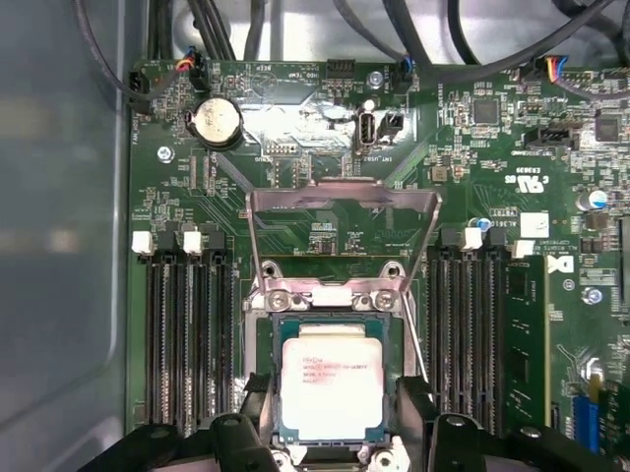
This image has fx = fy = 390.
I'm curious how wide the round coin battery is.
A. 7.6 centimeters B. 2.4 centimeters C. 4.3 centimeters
B
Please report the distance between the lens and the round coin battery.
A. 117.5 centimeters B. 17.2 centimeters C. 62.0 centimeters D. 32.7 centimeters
B
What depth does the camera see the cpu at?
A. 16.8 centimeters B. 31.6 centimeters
A
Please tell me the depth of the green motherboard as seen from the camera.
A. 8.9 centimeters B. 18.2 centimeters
B
